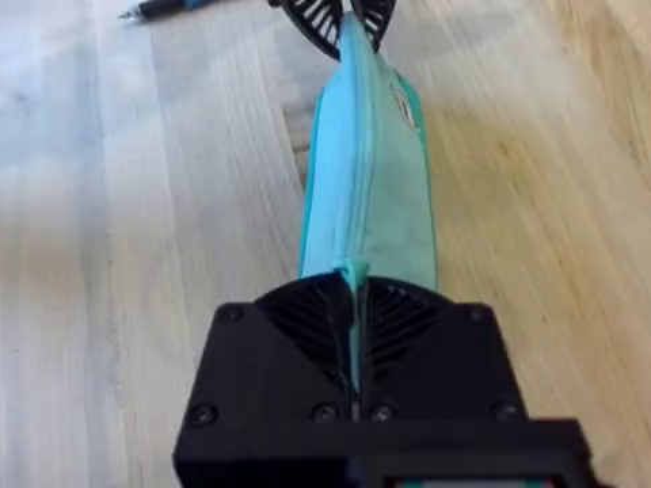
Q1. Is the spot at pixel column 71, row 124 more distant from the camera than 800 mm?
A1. nope

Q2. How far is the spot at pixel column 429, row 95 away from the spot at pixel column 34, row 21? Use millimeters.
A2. 346 mm

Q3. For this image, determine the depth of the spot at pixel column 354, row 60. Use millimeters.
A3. 252 mm

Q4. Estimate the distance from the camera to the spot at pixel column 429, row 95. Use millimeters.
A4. 367 mm

